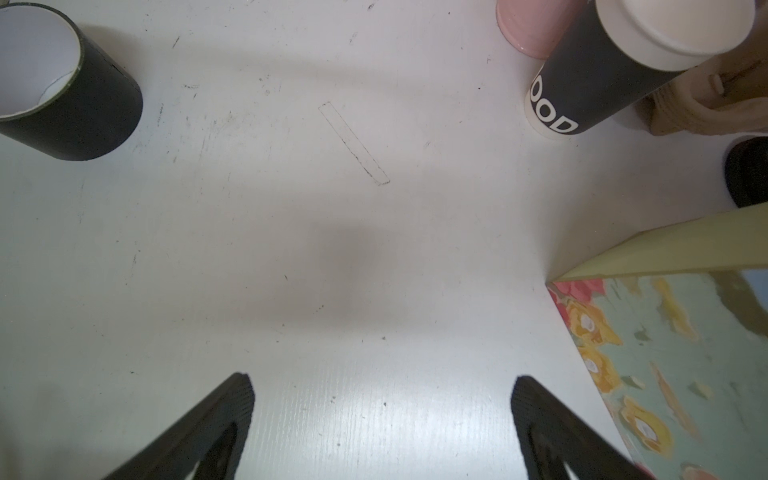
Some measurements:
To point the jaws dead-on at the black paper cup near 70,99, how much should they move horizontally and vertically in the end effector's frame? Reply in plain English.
It's 20.7 cm to the left and 8.7 cm up.

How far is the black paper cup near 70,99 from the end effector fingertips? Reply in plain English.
26.4 cm, roughly.

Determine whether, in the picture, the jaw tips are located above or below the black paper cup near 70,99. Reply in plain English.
In the picture, the jaw tips are below the black paper cup near 70,99.

